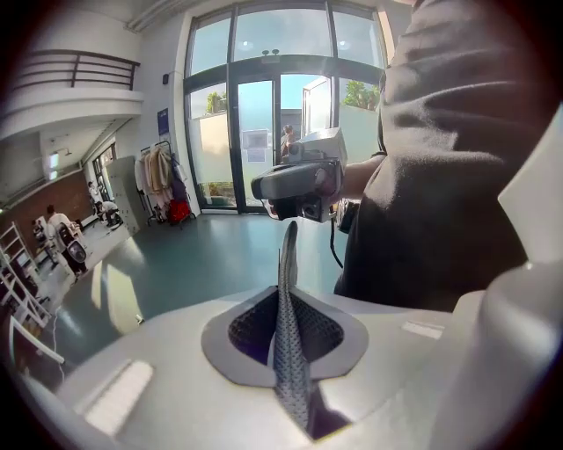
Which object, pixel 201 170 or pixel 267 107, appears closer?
pixel 267 107

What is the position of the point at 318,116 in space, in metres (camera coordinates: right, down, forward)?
(0.575, -1.600, 1.653)

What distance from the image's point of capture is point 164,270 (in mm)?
1237

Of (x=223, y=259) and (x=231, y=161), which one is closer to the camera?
(x=223, y=259)

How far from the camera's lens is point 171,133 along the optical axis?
158.6 centimetres

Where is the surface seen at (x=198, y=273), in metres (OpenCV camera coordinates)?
(-0.941, 0.595, 1.311)

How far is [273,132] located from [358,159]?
4.757 ft

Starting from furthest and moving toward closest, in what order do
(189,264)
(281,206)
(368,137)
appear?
1. (368,137)
2. (189,264)
3. (281,206)

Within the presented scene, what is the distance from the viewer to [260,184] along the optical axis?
0.494ft

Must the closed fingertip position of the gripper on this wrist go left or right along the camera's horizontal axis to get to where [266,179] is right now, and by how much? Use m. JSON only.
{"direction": "left", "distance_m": 0.024}

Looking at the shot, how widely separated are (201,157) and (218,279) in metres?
2.145

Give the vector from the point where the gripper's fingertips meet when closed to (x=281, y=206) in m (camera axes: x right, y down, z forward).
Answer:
(-0.008, -0.079, 0.108)

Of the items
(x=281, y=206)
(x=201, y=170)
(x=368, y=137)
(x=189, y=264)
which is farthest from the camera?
(x=201, y=170)

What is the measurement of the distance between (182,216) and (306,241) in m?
2.141

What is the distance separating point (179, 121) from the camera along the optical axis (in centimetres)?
159.1

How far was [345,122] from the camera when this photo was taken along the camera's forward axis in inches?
64.32

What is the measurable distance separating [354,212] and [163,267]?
2.683m

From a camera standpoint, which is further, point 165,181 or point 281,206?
point 165,181

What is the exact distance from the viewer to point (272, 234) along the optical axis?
198.1 centimetres

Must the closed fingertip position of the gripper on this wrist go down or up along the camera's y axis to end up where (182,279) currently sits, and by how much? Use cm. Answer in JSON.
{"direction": "down", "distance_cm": 59.9}

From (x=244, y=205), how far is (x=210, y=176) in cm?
87.3

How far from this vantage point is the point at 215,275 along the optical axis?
51.83 inches

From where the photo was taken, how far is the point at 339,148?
19.2cm

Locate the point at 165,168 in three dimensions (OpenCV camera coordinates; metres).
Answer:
(-1.778, -0.829, 1.580)

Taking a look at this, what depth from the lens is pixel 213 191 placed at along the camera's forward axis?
7.983ft

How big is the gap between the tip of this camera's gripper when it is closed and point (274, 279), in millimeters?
1309

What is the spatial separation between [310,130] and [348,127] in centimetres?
61.8
